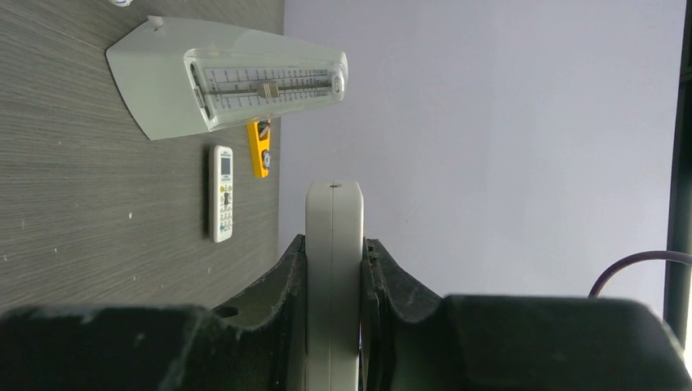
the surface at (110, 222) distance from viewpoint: 31 cm
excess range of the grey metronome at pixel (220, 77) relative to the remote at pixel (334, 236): 21 cm
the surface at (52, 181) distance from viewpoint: 25 cm
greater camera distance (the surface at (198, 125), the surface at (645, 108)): the surface at (645, 108)
